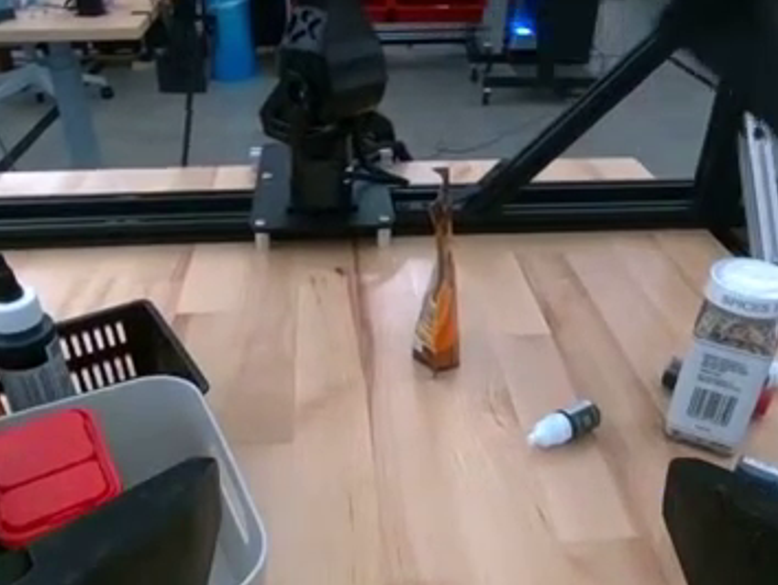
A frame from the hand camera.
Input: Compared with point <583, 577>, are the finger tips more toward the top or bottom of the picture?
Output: top
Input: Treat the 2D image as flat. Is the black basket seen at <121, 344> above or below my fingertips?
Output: above
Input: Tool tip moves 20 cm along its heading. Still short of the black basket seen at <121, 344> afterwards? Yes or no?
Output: yes
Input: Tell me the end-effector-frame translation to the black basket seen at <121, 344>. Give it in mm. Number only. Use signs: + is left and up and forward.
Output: [+177, -81, +329]
